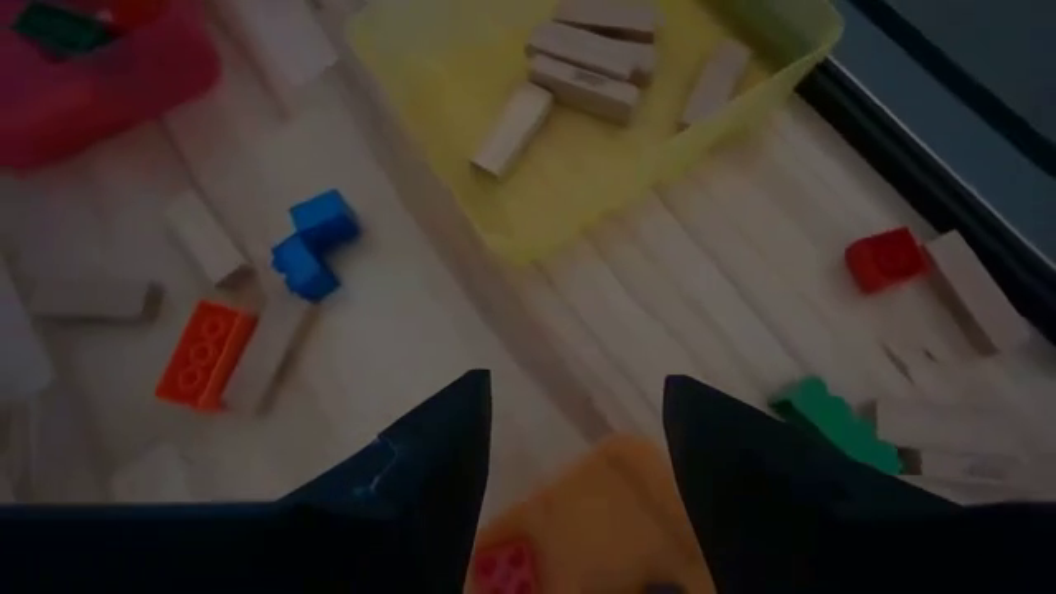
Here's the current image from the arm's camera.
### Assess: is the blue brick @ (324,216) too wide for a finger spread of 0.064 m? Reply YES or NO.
NO

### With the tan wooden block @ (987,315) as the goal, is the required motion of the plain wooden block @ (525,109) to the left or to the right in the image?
right

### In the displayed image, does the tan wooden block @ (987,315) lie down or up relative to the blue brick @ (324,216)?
down

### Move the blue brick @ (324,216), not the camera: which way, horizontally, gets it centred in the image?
right

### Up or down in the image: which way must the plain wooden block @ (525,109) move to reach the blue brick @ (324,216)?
down

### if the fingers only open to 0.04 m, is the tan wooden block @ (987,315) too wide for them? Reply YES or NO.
NO

